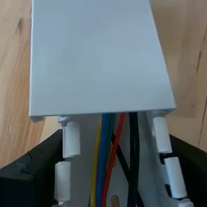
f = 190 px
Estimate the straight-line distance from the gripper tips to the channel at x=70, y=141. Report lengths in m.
0.039 metres
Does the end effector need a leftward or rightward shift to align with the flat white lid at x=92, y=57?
left
